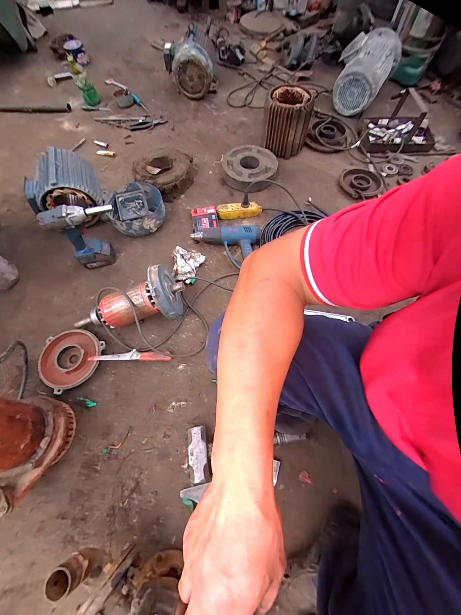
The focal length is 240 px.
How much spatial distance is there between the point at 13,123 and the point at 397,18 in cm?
189.0

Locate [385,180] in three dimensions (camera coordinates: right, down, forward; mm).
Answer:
(651, -535, 1030)

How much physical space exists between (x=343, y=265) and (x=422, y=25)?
148.6cm

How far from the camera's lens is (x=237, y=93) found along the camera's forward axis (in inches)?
53.23

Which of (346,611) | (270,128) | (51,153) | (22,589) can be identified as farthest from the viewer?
(270,128)

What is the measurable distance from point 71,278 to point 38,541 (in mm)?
760

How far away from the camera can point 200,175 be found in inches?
44.64

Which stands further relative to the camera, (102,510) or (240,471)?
(102,510)

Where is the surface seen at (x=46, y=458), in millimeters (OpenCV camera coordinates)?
(-450, 368, 599)

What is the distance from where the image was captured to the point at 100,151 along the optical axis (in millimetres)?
1216

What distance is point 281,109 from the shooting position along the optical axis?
929 mm

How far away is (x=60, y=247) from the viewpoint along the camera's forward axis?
979mm

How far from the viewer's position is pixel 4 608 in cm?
53.7

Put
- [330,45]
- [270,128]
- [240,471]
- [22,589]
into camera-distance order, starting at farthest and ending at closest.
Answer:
[330,45] > [270,128] > [22,589] > [240,471]

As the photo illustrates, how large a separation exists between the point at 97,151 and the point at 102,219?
47.5cm

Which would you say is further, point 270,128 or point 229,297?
point 270,128

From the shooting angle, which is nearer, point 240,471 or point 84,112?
point 240,471

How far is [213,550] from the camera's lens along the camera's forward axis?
21.2 centimetres

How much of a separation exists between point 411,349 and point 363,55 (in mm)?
1325

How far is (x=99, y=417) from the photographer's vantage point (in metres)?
0.72

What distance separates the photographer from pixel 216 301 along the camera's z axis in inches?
34.09

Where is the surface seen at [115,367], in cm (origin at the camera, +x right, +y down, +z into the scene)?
(-36.4, 19.0, 77.8)

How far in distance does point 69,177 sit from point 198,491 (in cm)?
107.5
